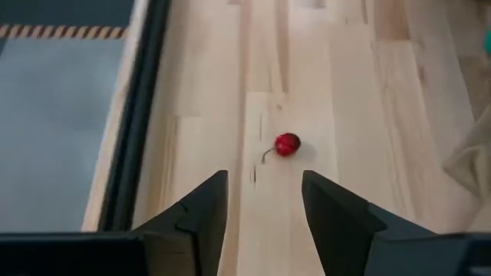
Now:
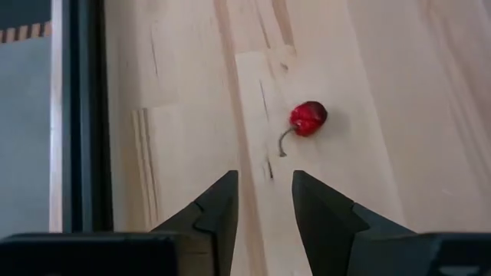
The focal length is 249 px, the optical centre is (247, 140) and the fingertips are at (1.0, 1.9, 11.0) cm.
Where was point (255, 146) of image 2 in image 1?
[247, 156]
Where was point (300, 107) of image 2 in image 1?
[283, 135]
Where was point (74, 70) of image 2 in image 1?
[137, 78]
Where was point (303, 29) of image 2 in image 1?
[297, 84]
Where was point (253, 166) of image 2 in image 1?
[243, 171]
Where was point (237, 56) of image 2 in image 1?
[248, 93]
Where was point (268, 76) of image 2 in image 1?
[266, 111]
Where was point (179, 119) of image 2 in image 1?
[199, 128]
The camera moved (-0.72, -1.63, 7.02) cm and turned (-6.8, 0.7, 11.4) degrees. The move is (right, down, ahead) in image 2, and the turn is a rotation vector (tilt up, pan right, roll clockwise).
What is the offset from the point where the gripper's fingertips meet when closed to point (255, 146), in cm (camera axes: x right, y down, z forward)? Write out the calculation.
Match in image 1: (247, 156)
Lens distortion: small
With the camera's turn undone = (247, 156) rotated by (6.8, -0.7, -11.4) degrees = (244, 127)
Disparity in y = 127 - 146 = -19 px
Pixels from centre = 127 - 140 = -13 px
Depth = (focal length * move down - pixels from centre * move ahead) / disparity = (249 * (-1.63) - (-13) * 7.02) / (-19) = (-405.87 - (-91.26)) / (-19) = -314.61 / (-19) = 16.6 cm
Right of the camera = (x - centre x) * depth / focal length = (255 - 247) * 16.6 / 249 = 0.5 cm
Down from the camera = (y - centre y) * depth / focal length = (146 - 140) * 16.6 / 249 = 0.4 cm
Offset = (right, down, depth) - fingertips = (0.5, 0.4, 16.6) - (1.0, 1.9, 11.0) = (-0.5, -1.5, 5.6) cm
Would the fingertips close on that exact spot? no
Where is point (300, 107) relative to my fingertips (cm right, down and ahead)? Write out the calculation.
Match in image 1: (283, 135)
Lens distortion: small
With the camera's turn undone = (283, 135) rotated by (6.8, -0.7, -11.4) degrees = (276, 99)
Disparity in x = 276 - 300 = -24 px
Pixels from centre = 276 - 247 = 29 px
Depth = (focal length * move right - pixels from centre * move ahead) / disparity = (249 * (-0.72) - 29 * 7.02) / (-24) = (-179.28 - 203.58) / (-24) = -382.86 / (-24) = 16.0 cm
Right of the camera = (x - centre x) * depth / focal length = (300 - 247) * 16.0 / 249 = 3.4 cm
Down from the camera = (y - centre y) * depth / focal length = (107 - 140) * 16.0 / 249 = -2.1 cm
Offset = (right, down, depth) - fingertips = (3.4, -2.1, 16.0) - (1.0, 1.9, 11.0) = (2.4, -4.0, 5.0) cm
Would the fingertips close on that exact spot? no
